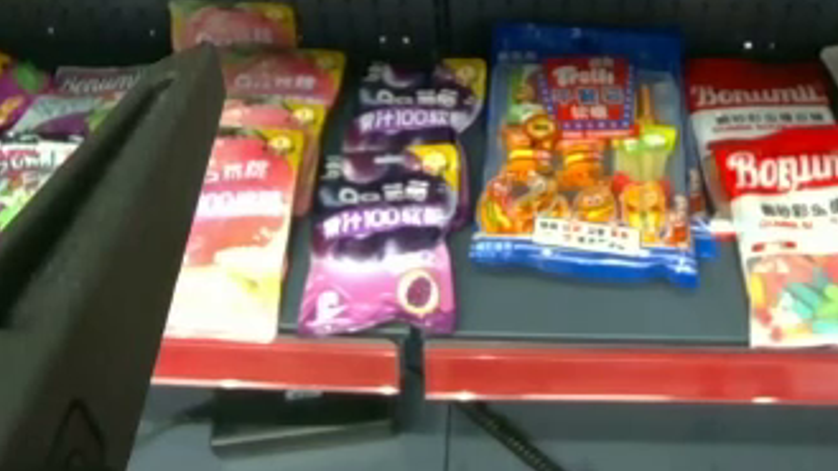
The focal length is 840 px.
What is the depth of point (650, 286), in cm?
59.6
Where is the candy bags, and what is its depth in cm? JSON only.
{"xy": [592, 151], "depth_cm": 64.1}
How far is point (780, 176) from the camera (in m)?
0.615
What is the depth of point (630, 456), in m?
0.900
